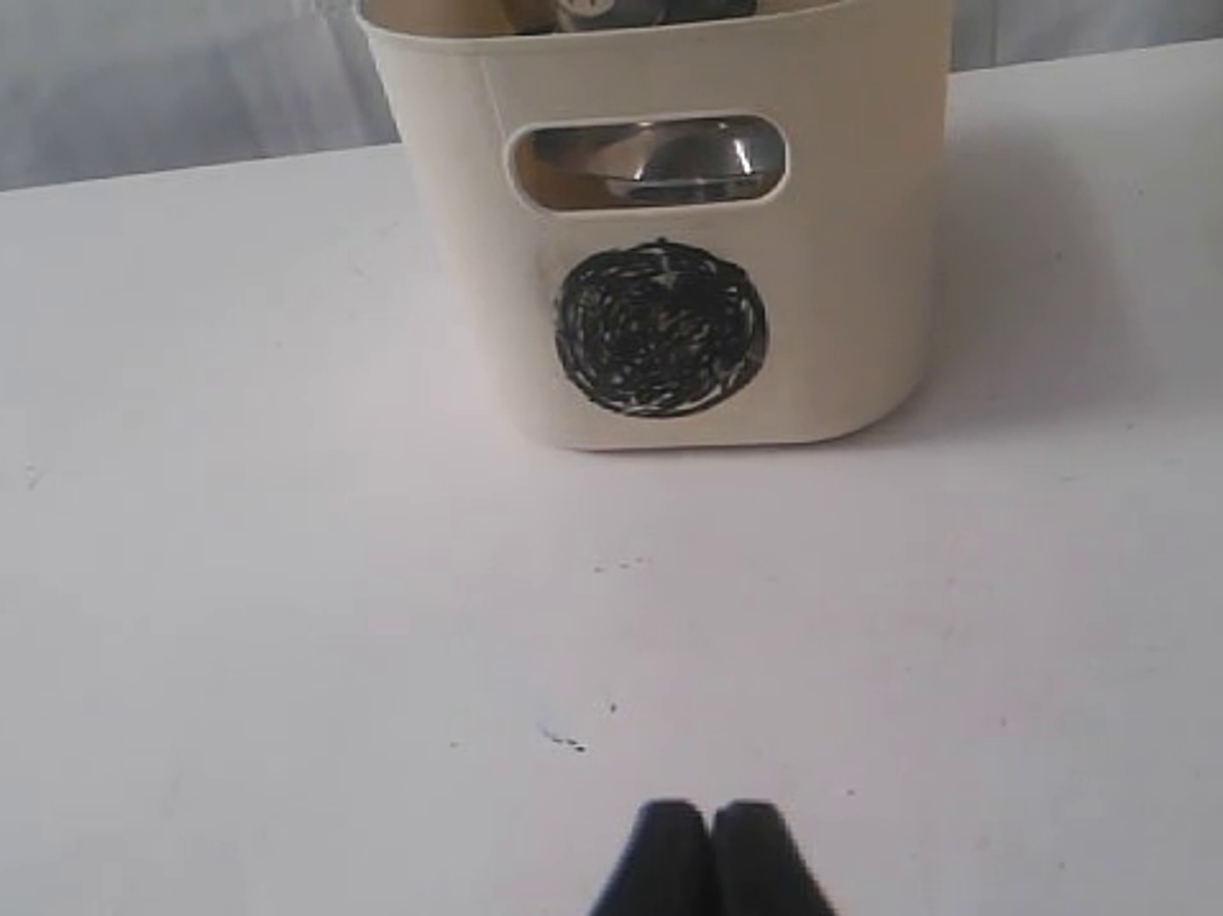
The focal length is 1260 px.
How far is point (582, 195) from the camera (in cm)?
37.3
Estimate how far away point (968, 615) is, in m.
0.353
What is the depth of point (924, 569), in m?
0.371
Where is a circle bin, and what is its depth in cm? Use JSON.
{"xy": [648, 308], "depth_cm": 38.5}
